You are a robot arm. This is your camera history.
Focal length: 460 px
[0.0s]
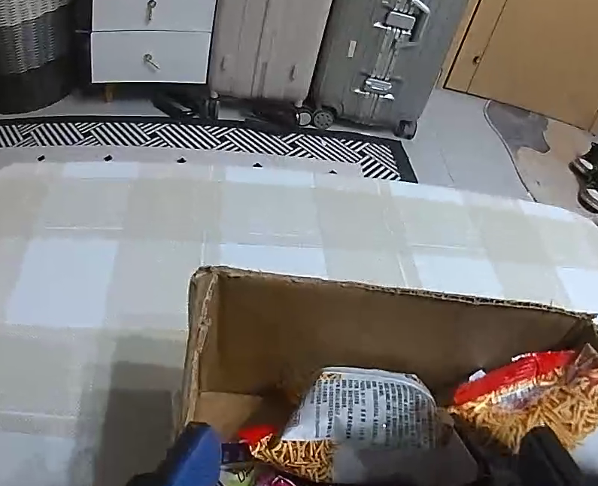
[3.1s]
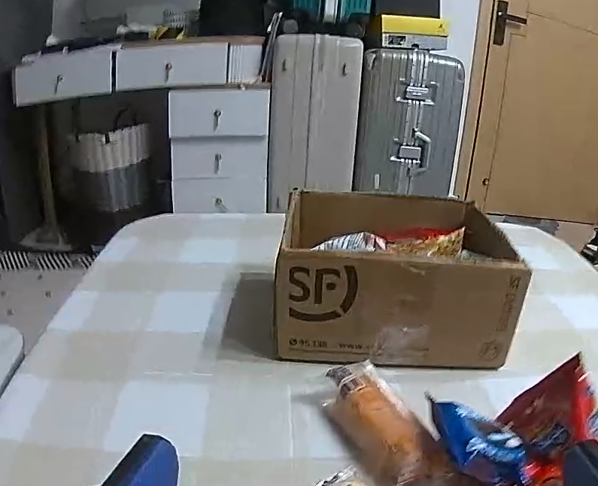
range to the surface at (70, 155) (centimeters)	171.9
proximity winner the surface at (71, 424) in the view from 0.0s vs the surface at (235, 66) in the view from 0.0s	surface at (71, 424) in the view from 0.0s
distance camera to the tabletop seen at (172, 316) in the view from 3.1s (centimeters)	45.2
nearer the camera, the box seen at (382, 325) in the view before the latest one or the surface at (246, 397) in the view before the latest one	box seen at (382, 325) in the view before the latest one
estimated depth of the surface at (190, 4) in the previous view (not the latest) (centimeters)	116.3
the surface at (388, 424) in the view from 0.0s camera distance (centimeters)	19.1
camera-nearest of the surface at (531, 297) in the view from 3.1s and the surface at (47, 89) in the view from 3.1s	surface at (531, 297) in the view from 3.1s
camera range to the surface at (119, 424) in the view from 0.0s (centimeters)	22.8
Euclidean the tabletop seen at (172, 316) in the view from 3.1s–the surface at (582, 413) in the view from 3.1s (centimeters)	37.6
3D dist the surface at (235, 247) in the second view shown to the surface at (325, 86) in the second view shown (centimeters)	115.5
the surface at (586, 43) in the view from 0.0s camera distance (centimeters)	196.5
